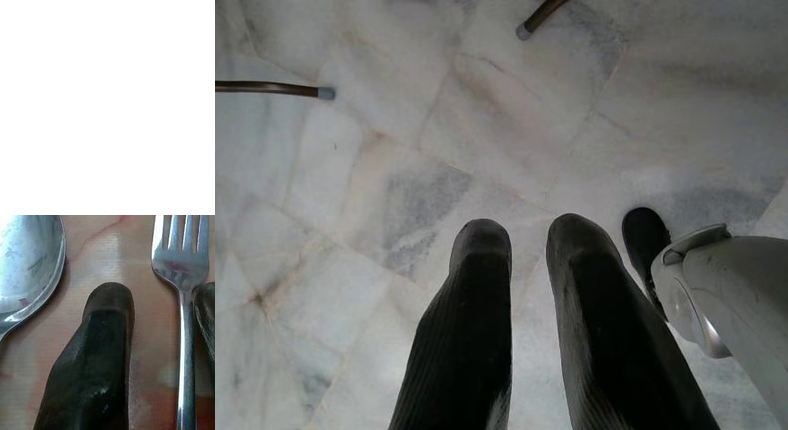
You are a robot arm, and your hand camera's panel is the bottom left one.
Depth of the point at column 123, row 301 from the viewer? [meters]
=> about 0.098 m
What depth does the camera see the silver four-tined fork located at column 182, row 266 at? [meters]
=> about 0.119 m
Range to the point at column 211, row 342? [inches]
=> about 3.7 in
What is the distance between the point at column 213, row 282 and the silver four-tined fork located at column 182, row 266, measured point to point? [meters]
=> about 0.016 m
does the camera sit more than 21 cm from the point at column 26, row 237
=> nope
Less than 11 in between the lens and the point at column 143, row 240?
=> yep
